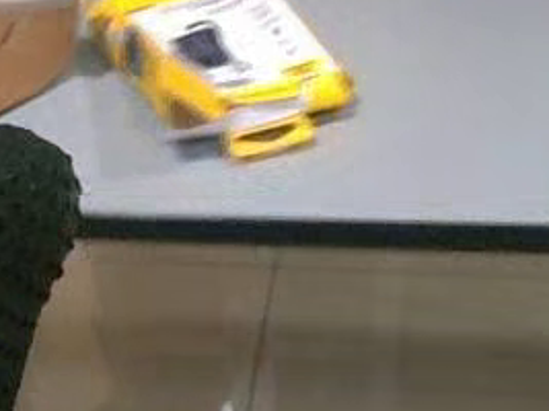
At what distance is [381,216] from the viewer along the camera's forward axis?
0.350 m

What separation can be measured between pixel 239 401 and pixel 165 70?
0.853m

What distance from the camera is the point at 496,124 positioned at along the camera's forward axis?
16.31 inches

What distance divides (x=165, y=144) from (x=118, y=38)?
9.8 centimetres

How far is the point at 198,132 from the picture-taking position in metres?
0.394

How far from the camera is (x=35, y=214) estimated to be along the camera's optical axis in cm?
9.5

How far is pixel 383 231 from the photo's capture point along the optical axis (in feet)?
1.139

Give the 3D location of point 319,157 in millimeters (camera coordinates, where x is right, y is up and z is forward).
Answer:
(21, 23, 395)

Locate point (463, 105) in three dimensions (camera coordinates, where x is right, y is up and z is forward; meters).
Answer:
(0.098, 0.052, 0.434)

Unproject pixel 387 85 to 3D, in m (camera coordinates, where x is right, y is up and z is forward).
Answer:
(0.062, 0.067, 0.461)

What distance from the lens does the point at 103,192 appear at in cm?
37.6

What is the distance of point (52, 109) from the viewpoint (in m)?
0.450

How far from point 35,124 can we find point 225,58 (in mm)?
105

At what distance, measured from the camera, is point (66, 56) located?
492 millimetres

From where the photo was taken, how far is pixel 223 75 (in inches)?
16.97
